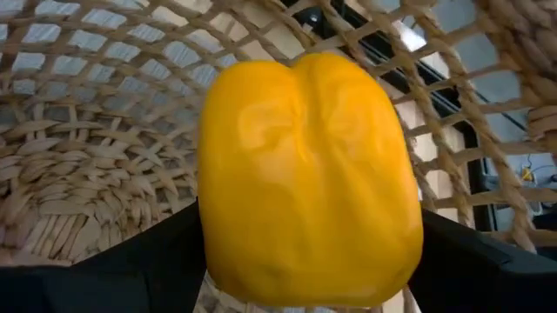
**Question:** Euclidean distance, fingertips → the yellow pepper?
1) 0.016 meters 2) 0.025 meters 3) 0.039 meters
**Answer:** 3

